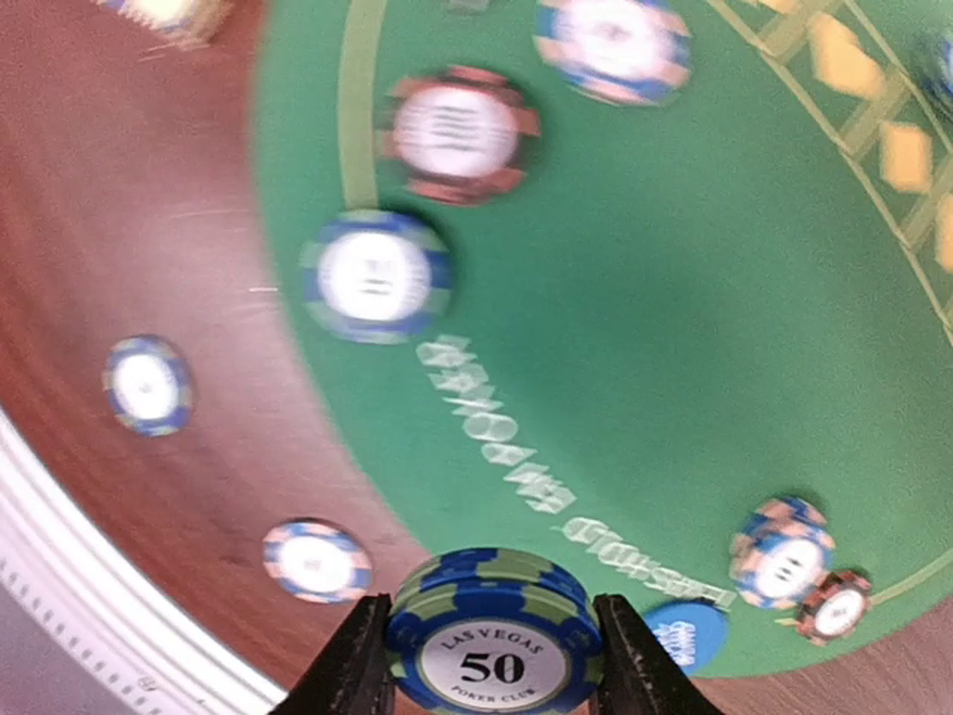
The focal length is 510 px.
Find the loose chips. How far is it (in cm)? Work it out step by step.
Pixel: (375, 276)
Edges: (304, 277), (453, 277)
Size in the image = 453 - 304 = 149 px
True size: about 4.5 cm
Distance from the camera = focal length * true size / size in the image = 510 * 4.5 / 149 = 15.4 cm
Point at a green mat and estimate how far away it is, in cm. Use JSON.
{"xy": [670, 298], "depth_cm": 15.4}
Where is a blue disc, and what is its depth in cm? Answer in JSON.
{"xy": [678, 633], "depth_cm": 17.9}
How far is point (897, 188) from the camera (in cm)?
14.1
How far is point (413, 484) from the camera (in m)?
0.170
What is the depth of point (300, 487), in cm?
17.4
